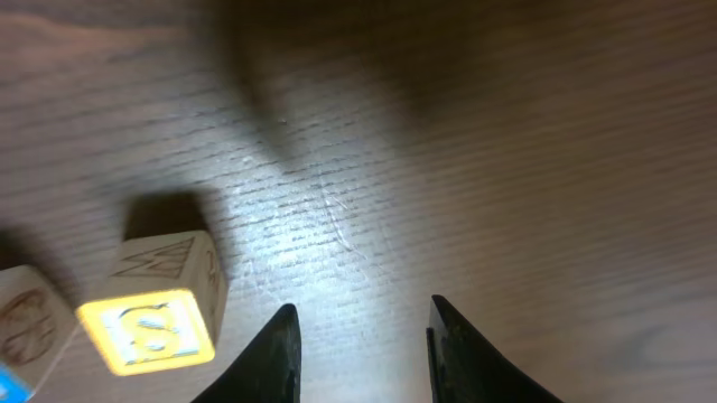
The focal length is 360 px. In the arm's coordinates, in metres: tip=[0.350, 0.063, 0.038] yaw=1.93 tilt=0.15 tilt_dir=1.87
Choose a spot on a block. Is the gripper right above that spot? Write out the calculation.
Block: at (150, 317)
Where the gripper would land: (336, 240)
Gap right in the image ≈ -0.056 m
Gap up in the image ≈ 0.000 m
Image right, in the arm's axes = (cos(yaw), sin(yaw)) = (cos(1.93), sin(1.93)) = (-0.352, 0.936)
Image up, in the arm's axes = (-sin(yaw), cos(yaw)) = (-0.936, -0.352)
Move = gap right × image right + gap up × image up = -0.056 × (-0.352, 0.936) + 0.000 × (-0.936, -0.352) = (0.020, -0.052) m
Target = tip + move = (0.350, 0.063) + (0.020, -0.052) = (0.370, 0.011) m
Distance to move = √(0.020² + (-0.052)²) = 0.056 m
Lined up (within 0.02 m)? 0.056 ≥ 0.02, so no
